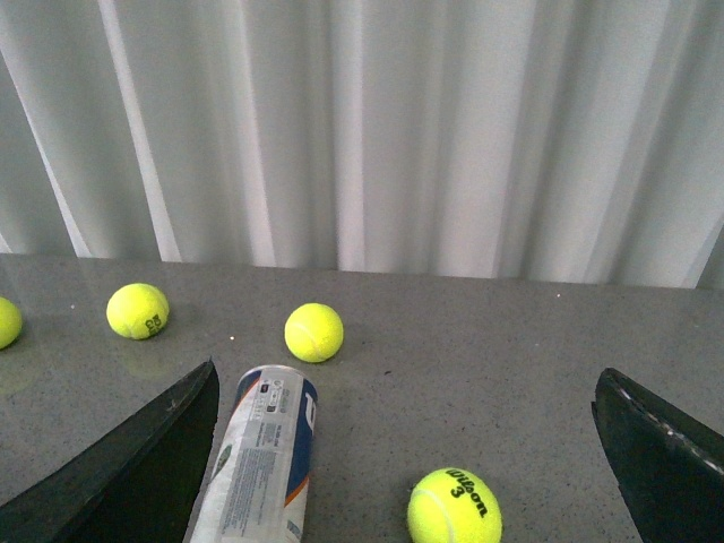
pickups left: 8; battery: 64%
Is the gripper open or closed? It is open.
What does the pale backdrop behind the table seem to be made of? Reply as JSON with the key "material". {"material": "fabric"}
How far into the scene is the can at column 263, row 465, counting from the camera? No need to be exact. 0.33 m
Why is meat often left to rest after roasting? Resting lets the juices settle back through the meat, so less runs out when it is carved.
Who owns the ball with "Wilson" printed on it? The photo can't show who owns that ball.
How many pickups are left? There are 8 pickups left.
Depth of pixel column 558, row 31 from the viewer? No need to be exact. 0.55 m
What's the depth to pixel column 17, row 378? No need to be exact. 0.51 m
